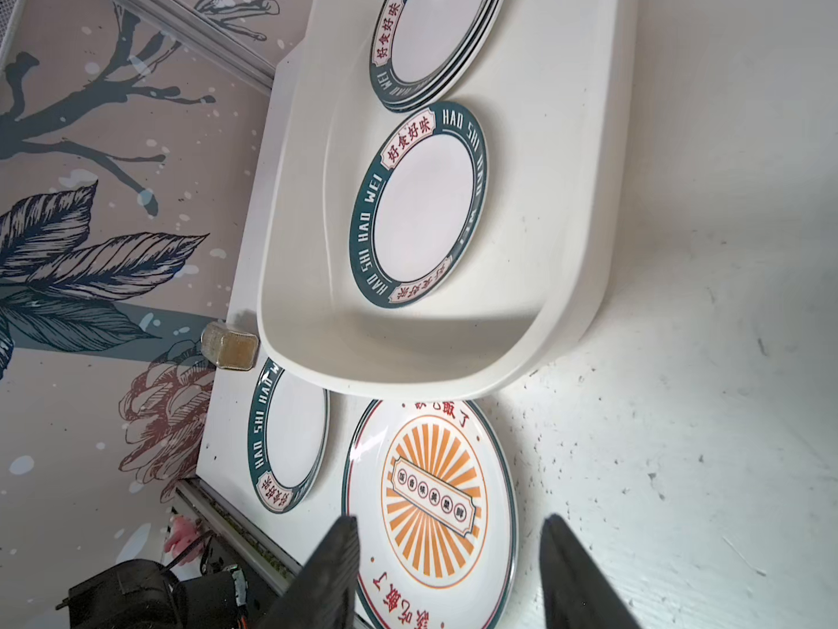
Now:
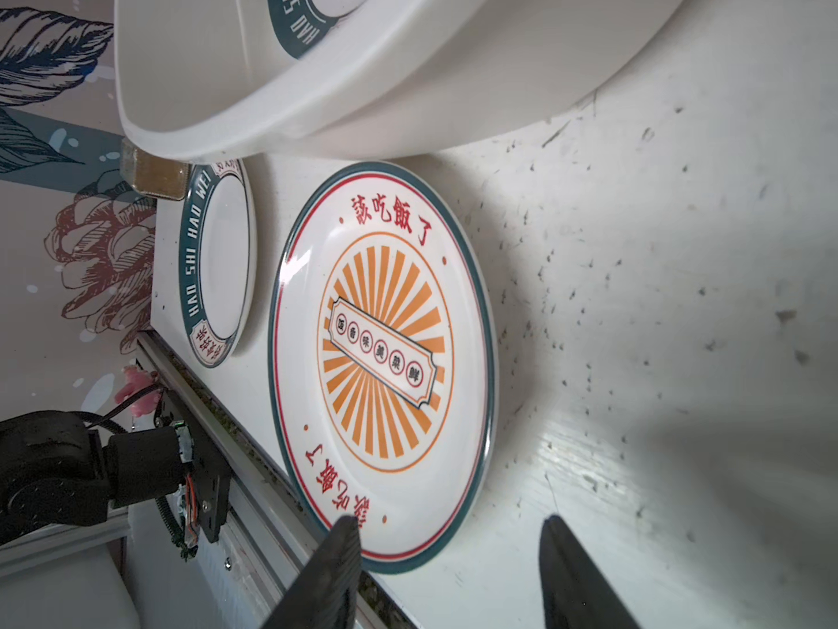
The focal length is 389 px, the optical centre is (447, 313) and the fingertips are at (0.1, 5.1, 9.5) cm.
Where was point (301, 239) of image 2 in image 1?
[371, 418]
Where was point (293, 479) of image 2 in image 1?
[365, 603]
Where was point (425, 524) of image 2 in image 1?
[471, 624]
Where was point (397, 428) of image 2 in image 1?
[448, 553]
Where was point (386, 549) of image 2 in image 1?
out of view
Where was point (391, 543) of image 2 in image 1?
out of view
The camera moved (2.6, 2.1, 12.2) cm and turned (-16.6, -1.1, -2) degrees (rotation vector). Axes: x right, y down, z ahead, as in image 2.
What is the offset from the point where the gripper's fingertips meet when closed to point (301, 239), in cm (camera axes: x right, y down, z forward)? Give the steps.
In image 1: (371, 418)
Lens distortion: small
Corrected for the turn = (371, 418) rotated by (16.6, 1.1, 2) degrees = (380, 300)
Shift in x = 380 - 301 = 79 px
Pixels from centre = 380 - 447 = -67 px
Depth = (focal length * move right - pixels from centre * move ahead) / shift = (389 * 2.6 - (-67) * 12.2) / 79 = (1011.4 - (-817.4)) / 79 = 1828.8 / 79 = 23.1 cm
Right of the camera ~ -8.7 cm
Down from the camera ~ -4.1 cm
Offset = (right, down, depth) - fingertips = (-8.7, -4.1, 23.1) - (0.1, 5.1, 9.5) = (-8.8, -9.2, 13.6) cm
Between the fingers? no
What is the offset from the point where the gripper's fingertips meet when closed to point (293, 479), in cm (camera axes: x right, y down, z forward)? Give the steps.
In image 1: (365, 603)
Lens distortion: small
Corrected for the turn = (365, 603) rotated by (16.6, 1.1, 2) degrees = (377, 452)
Shift in x = 377 - 293 = 84 px
Pixels from centre = 377 - 447 = -70 px
Depth = (focal length * move right - pixels from centre * move ahead) / shift = (389 * 2.6 - (-70) * 12.2) / 84 = (1011.4 - (-854)) / 84 = 1865.4 / 84 = 22.2 cm
Right of the camera ~ -8.7 cm
Down from the camera ~ 8.8 cm
Offset = (right, down, depth) - fingertips = (-8.7, 8.8, 22.2) - (0.1, 5.1, 9.5) = (-8.8, 3.7, 12.7) cm
Between the fingers? no
